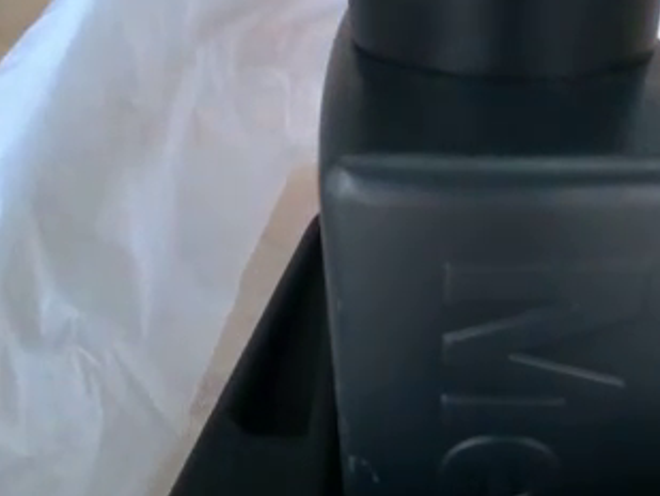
- farther from camera (the dark grey square bottle at pixel 541,296 vs the surface at 203,155): the surface at 203,155
- dist the surface at 127,242 to the dark grey square bottle at pixel 541,296: 7 cm
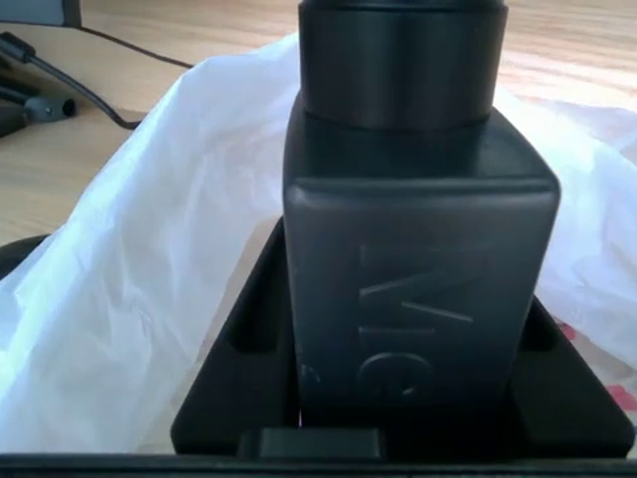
- farther from camera (the surface at 73,254 vs the dark bottle at pixel 416,292): the surface at 73,254
- dist the dark bottle at pixel 416,292 to the surface at 73,254: 7 cm
